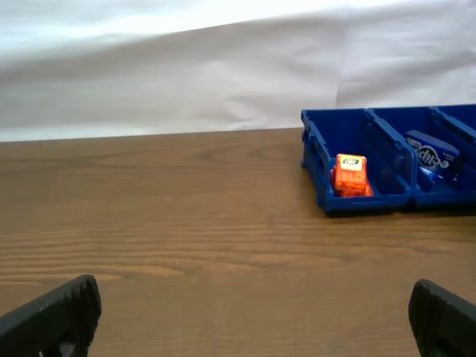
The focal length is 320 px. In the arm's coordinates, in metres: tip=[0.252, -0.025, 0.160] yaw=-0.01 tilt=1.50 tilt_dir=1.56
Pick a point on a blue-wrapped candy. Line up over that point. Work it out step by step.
Blue-wrapped candy: pixel (430, 154)
Going straight down, the gripper lands: below the image
Offset right in the image ≈ 0.222 m
Offset up in the image ≈ 0.331 m
Image right, in the arm's axes = (cos(yaw), sin(yaw)) = (cos(-0.01), sin(-0.01)) = (1.000, -0.010)
Image up, in the arm's axes = (-sin(yaw), cos(yaw)) = (0.010, 1.000)
Move = offset right × image right + offset up × image up = 0.222 × (1.000, -0.010) + 0.331 × (0.010, 1.000) = (0.225, 0.329) m
Goal = tip + move = (0.252, -0.025) + (0.225, 0.329) = (0.477, 0.304) m
Distance to move = √(0.225² + 0.329²) = 0.399 m
Already lined up (within 0.02 m)? 0.399 ≥ 0.02, so no
